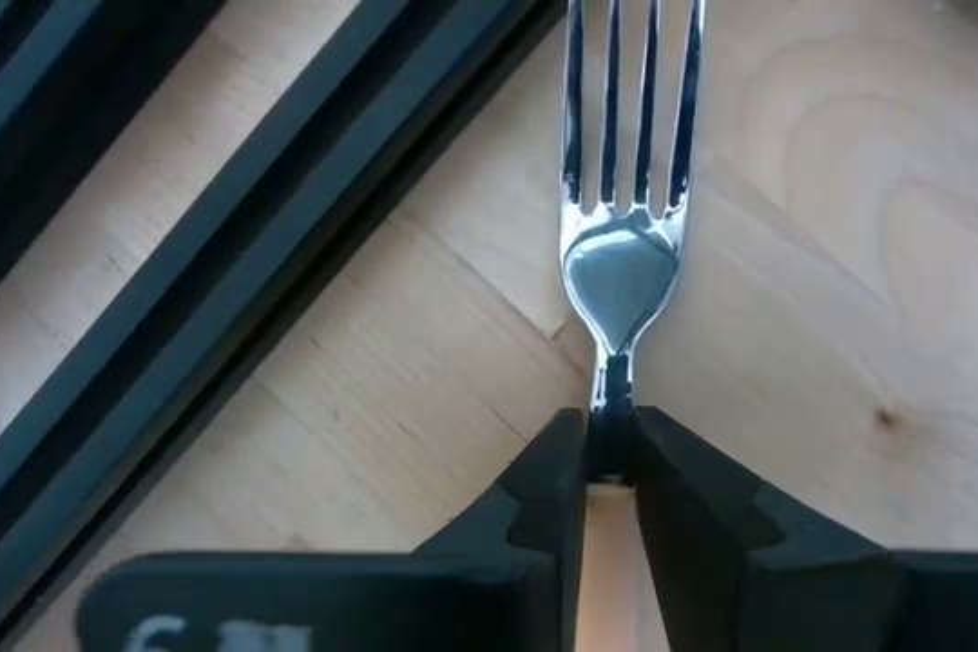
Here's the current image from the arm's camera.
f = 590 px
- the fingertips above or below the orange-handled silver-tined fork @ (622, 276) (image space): below
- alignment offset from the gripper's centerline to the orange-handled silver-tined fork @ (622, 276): right by 0.4 cm, up by 2.9 cm
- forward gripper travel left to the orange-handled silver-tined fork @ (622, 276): 0.6 cm
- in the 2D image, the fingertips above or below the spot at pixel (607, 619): above
